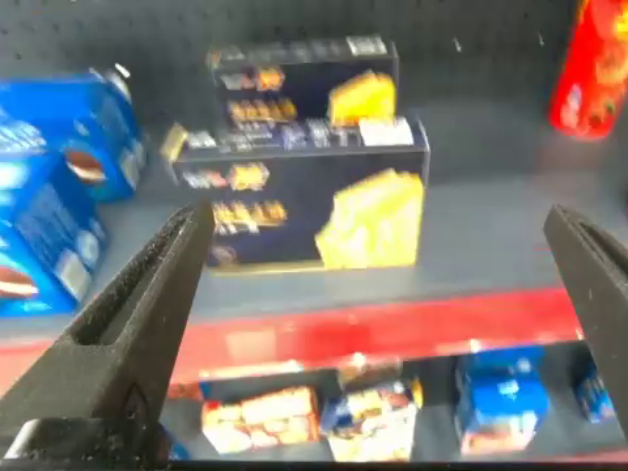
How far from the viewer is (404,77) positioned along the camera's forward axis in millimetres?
487

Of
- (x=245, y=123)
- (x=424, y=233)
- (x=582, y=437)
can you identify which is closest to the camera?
(x=424, y=233)

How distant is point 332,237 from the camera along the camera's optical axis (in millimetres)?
296

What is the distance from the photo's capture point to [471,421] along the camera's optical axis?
20.44 inches

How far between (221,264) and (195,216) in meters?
0.206

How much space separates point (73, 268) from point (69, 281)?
0.42 inches

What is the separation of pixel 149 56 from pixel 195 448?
1.676 feet

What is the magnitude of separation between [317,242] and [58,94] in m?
0.262

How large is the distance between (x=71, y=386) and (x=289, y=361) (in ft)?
0.805

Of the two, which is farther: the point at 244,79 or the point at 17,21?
the point at 17,21

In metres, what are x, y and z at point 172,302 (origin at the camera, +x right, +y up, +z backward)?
(-0.032, -0.015, -0.099)

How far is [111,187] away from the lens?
40.4 centimetres

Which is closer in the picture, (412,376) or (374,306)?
(374,306)

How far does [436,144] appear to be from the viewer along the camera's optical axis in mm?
435

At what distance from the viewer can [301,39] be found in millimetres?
454

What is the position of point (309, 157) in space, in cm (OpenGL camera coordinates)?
(-0.2, 4.6, -25.3)

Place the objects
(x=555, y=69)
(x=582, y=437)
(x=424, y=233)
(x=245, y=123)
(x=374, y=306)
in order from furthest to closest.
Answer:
(x=582, y=437), (x=555, y=69), (x=245, y=123), (x=424, y=233), (x=374, y=306)

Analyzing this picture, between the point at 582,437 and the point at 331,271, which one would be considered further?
the point at 582,437

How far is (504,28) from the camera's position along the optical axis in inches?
17.77

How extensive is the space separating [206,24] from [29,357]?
1.113 feet

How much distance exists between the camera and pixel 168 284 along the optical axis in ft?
0.320

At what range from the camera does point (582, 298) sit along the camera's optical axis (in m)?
0.100

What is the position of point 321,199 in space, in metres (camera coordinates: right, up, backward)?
(0.005, 0.023, -0.273)
